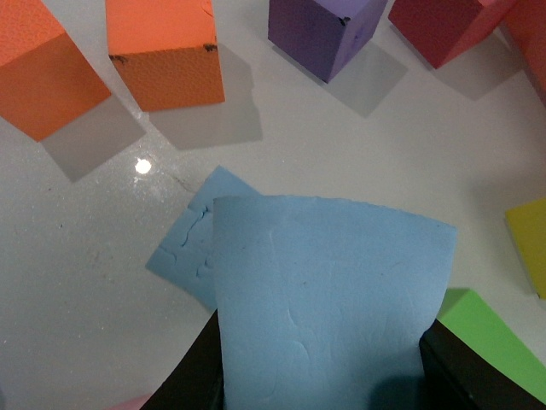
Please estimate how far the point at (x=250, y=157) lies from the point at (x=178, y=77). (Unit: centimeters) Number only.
6.9
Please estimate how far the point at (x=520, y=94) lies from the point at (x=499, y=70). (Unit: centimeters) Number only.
2.5
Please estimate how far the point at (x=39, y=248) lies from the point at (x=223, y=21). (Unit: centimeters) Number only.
21.2
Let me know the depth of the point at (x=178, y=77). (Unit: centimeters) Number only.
20.9
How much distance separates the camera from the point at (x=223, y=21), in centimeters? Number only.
26.8
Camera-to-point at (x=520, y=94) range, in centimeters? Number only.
26.7
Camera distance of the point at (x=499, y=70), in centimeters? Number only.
27.2
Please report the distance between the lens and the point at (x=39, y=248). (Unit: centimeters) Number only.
21.7
